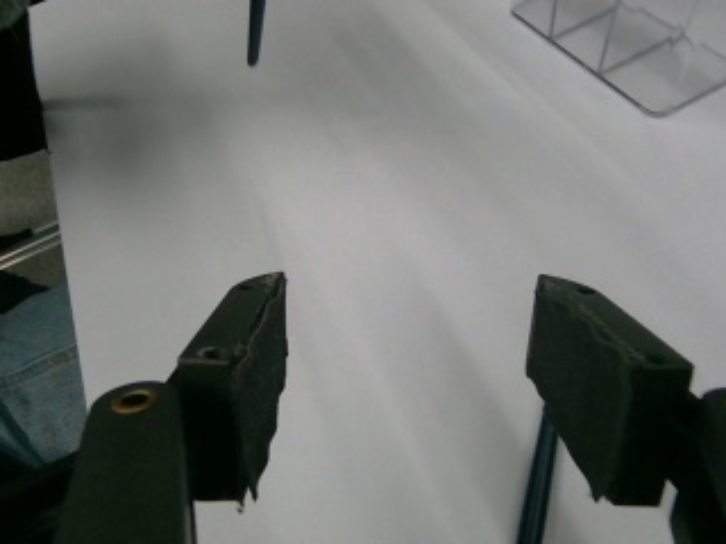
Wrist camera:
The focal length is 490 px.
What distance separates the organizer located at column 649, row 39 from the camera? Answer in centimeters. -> About 27.0 cm from the camera.
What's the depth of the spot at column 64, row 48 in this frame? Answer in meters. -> Maybe 0.385 m.
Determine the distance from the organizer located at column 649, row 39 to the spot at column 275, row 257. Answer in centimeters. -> It comes to 23.6 cm.
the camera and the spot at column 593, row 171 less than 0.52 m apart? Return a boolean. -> true
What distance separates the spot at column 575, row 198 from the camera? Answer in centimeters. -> Maybe 23.1 cm.
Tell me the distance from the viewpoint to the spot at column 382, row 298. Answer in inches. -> Maybe 8.8 in.
